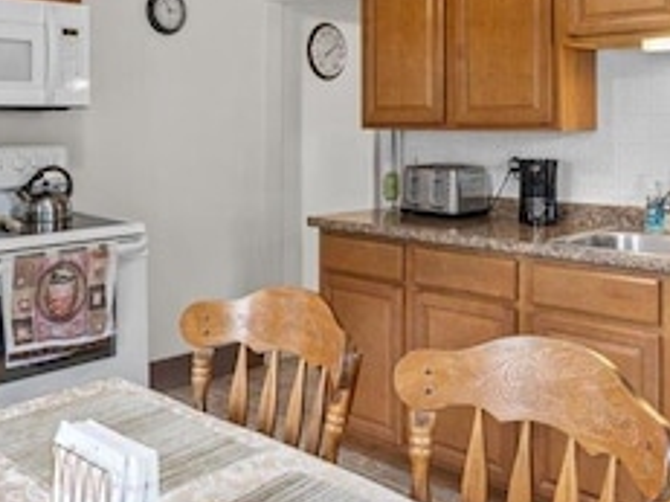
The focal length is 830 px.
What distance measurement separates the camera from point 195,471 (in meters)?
1.41

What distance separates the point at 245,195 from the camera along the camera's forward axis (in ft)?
14.3

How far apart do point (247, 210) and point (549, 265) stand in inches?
80.8

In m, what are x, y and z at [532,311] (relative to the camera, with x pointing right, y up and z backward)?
(0.63, -0.18, -2.75)

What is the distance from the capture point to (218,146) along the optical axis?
4201mm

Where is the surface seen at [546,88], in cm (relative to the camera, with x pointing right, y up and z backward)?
(76, 59, -296)

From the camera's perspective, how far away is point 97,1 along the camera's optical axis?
140 inches

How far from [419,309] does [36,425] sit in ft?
5.68

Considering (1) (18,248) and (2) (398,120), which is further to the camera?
(2) (398,120)

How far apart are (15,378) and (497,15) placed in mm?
2116

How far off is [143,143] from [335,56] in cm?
132

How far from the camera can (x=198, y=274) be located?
4.20 meters

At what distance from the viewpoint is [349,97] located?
4.56 m

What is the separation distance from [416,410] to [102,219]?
2.22 meters

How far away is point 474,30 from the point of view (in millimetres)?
3117

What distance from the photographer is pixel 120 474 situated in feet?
3.41

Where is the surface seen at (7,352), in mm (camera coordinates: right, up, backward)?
(-1062, -314, -2726)

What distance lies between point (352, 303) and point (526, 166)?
0.86 metres

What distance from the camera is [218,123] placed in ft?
13.7
